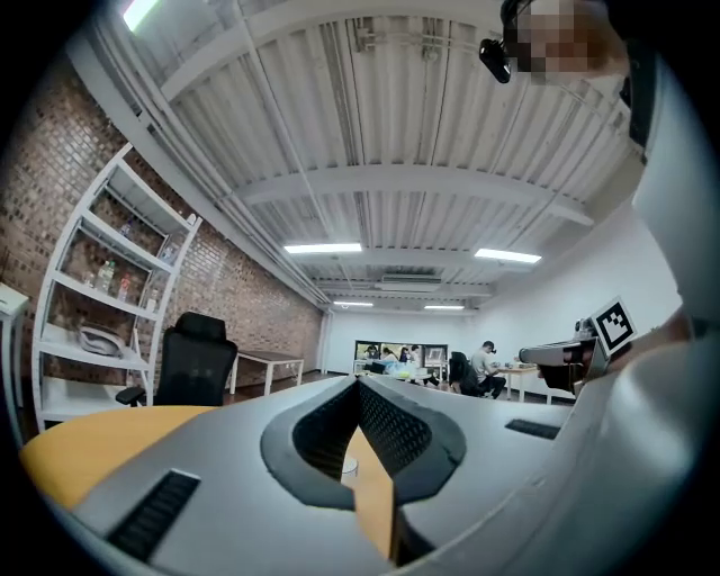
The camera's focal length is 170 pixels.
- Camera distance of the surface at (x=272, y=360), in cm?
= 235.9
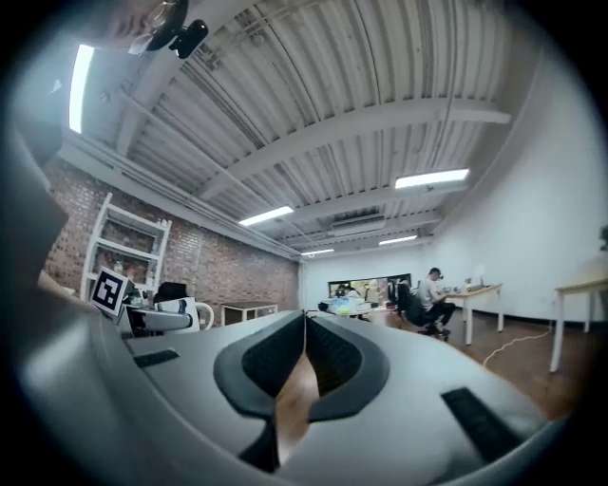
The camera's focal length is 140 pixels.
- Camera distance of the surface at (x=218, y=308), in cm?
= 283.4
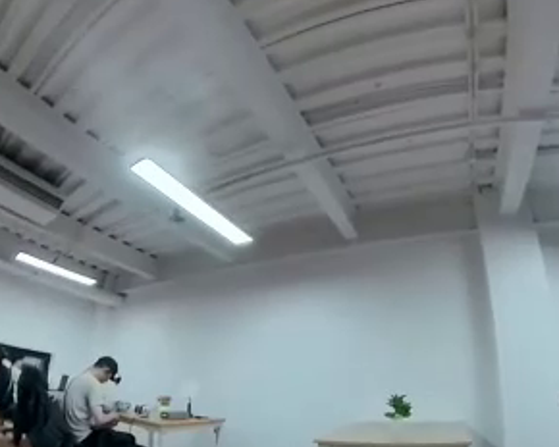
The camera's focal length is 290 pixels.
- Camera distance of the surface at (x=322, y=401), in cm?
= 242.6
